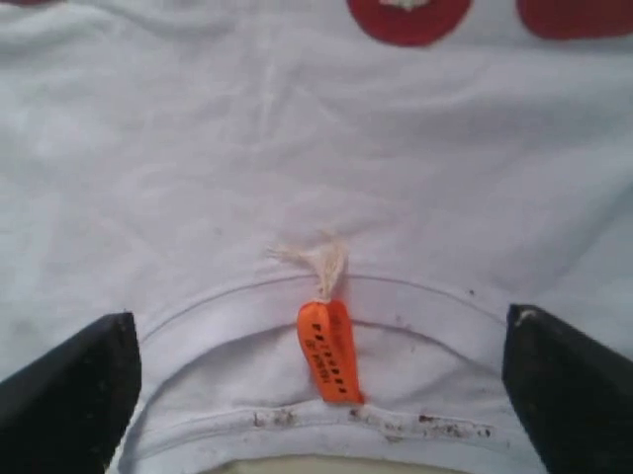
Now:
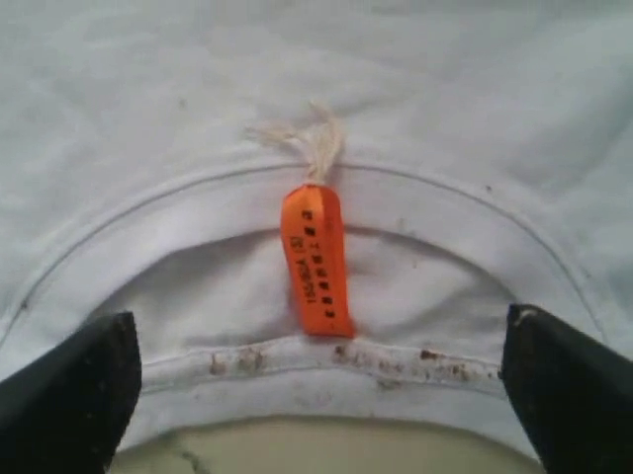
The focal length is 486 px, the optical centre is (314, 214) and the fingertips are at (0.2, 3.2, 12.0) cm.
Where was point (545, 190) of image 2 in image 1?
[522, 293]
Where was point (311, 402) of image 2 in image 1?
[333, 447]
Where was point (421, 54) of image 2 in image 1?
[411, 187]
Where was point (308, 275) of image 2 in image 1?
[322, 364]
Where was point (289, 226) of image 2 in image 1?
[304, 332]
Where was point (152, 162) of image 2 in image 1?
[198, 275]
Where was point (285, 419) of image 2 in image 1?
[314, 457]
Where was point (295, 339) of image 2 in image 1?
[318, 402]
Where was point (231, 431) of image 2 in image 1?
[274, 464]
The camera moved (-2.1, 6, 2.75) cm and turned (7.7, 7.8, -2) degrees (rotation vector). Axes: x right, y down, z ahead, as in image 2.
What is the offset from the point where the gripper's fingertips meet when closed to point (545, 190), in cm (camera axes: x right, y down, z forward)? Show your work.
Match in image 1: (522, 293)
Lens distortion: small
Corrected for the turn = (522, 293) rotated by (-7.7, -7.8, 2) degrees = (449, 363)
Disparity in y = 363 - 190 = 173 px
Pixels from centre = 363 - 214 = 149 px
Depth = (focal length × move down - pixels from centre × move ahead) / disparity = (486 × 6 - 149 × 2.75) / 173 = (2916 - 409.75) / 173 = 2506.25 / 173 = 14.5 cm
Right of the camera = (x - centre x) × depth / focal length = (545 - 314) × 14.5 / 486 = 6.9 cm
Down from the camera = (y - centre y) × depth / focal length = (190 - 214) × 14.5 / 486 = -0.7 cm
From the fingertips = (right, down, depth) - fingertips = (6.9, -0.7, 14.5) - (0.2, 3.2, 12.0) = (6.7, -3.9, 2.5) cm
Would the fingertips close on that exact spot? no
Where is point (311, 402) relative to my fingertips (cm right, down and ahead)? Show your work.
Match in image 1: (333, 447)
Lens distortion: small
Corrected for the turn = (333, 447) rotated by (-7.7, -7.8, 2) degrees = (255, 534)
Disparity in y = 534 - 402 = 132 px
Pixels from centre = 534 - 214 = 320 px
Depth = (focal length × move down - pixels from centre × move ahead) / disparity = (486 × 6 - 320 × 2.75) / 132 = (2916 - 880) / 132 = 2036 / 132 = 15.4 cm
Right of the camera = (x - centre x) × depth / focal length = (311 - 314) × 15.4 / 486 = -0.1 cm
Down from the camera = (y - centre y) × depth / focal length = (402 - 214) × 15.4 / 486 = 6.0 cm
From the fingertips = (right, down, depth) - fingertips = (-0.1, 6.0, 15.4) - (0.2, 3.2, 12.0) = (-0.3, 2.8, 3.4) cm
Would the fingertips close on that exact spot? no
